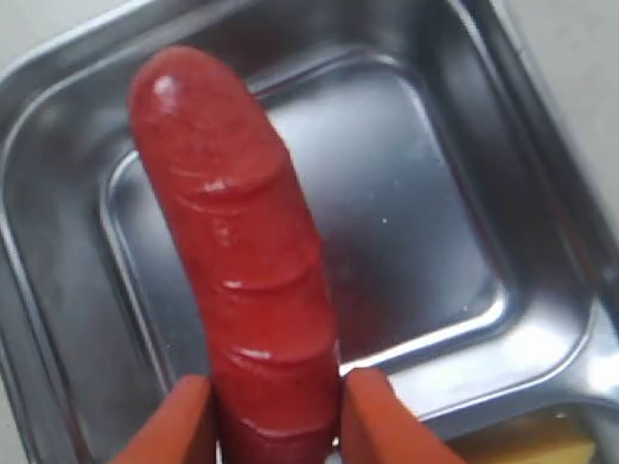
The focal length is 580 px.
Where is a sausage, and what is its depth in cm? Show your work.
Position in the image: (243, 322)
Endpoints: (190, 285), (322, 249)
Apparent size = sqrt((322 - 190)**2 + (285 - 249)**2) = 137 px
Real size ~ 2.5 cm
Distance = focal length * real size / apparent size = 580 * 2.5 / 137 = 10.6 cm
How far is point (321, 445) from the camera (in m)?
0.11
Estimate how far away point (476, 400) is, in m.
0.19
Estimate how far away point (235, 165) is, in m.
0.10
